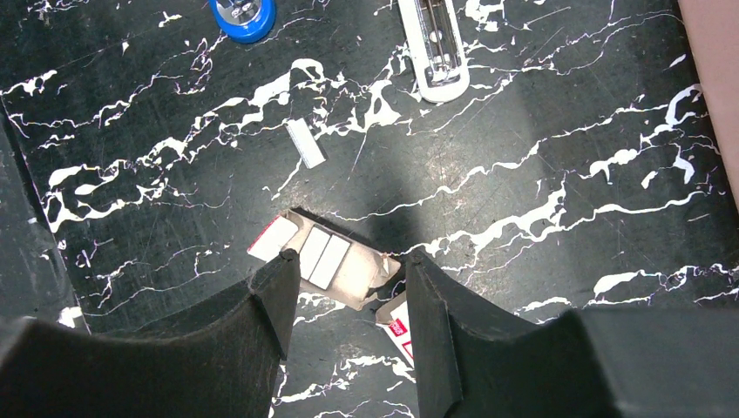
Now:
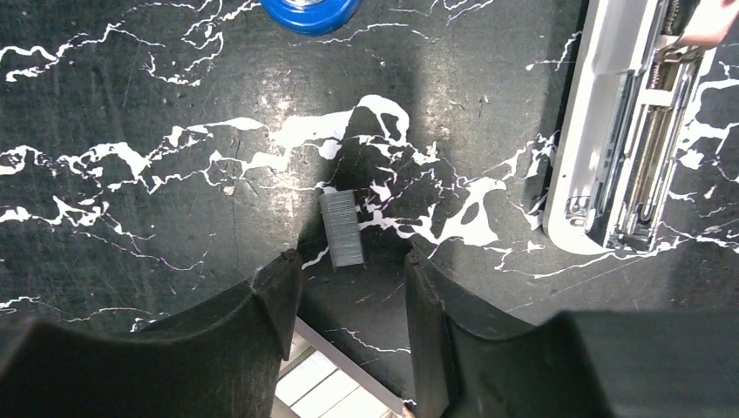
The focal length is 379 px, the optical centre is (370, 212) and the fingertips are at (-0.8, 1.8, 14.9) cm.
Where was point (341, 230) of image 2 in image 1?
[305, 144]
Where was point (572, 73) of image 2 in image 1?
[400, 7]
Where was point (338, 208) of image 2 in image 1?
[299, 131]
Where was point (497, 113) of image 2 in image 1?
[368, 43]
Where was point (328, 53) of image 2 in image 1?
[267, 47]
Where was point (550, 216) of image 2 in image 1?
[420, 85]
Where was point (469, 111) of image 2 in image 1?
[352, 48]
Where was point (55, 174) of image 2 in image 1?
[136, 171]
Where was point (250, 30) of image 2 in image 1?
[224, 51]
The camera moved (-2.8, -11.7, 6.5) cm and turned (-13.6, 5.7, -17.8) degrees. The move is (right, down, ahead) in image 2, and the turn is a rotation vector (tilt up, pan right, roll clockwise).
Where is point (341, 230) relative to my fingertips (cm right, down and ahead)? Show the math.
Same point in image 1: (305, 144)
Lens distortion: small
Without the rotation = (305, 144) rotated by (13.6, -5.7, 17.8) degrees = (300, 19)
Parallax in y = 19 - 230 = -211 px
Pixels from centre = 19 - 212 = -193 px
Depth = (focal length * move down - pixels from centre * move ahead) / parallax = (379 * (-11.7) - (-193) * 6.5) / (-211) = (-4434.3 - (-1254.5)) / (-211) = -3179.8 / (-211) = 15.1 cm
Right of the camera = (x - centre x) * depth / focal length = (341 - 370) * 15.1 / 379 = -1.2 cm
Down from the camera = (y - centre y) * depth / focal length = (230 - 212) * 15.1 / 379 = 0.7 cm
Offset = (right, down, depth) - fingertips = (-1.2, 0.7, 15.1) - (-0.8, 1.8, 14.9) = (-0.4, -1.1, 0.2) cm
Between the fingers? maybe
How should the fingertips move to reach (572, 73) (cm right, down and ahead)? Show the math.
Same point in image 1: (400, 7)
Lens distortion: small
Without the rotation = (400, 7) rotated by (13.6, -5.7, 17.8) degrees = (451, -106)
Parallax in y = -106 - 73 = -179 px
Pixels from centre = -106 - 212 = -318 px
Depth = (focal length * move down - pixels from centre * move ahead) / parallax = (379 * (-11.7) - (-318) * 6.5) / (-179) = (-4434.3 - (-2067)) / (-179) = -2367.3 / (-179) = 13.2 cm
Right of the camera = (x - centre x) * depth / focal length = (572 - 370) * 13.2 / 379 = 7.0 cm
Down from the camera = (y - centre y) * depth / focal length = (73 - 212) * 13.2 / 379 = -4.8 cm
Offset = (right, down, depth) - fingertips = (7.0, -4.8, 13.2) - (-0.8, 1.8, 14.9) = (7.8, -6.6, -1.7) cm
Between the fingers? no
